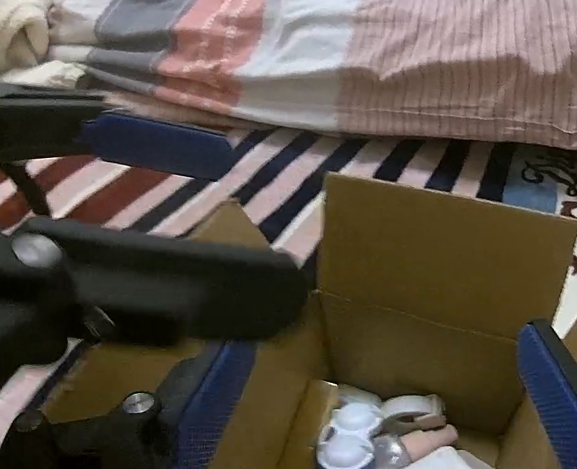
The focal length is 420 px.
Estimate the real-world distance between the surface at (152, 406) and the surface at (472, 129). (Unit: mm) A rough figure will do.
472 mm.
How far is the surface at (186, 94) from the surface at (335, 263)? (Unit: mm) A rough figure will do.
503 mm.
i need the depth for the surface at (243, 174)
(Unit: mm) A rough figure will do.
539 mm.
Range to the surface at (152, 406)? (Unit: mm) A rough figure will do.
81 mm.
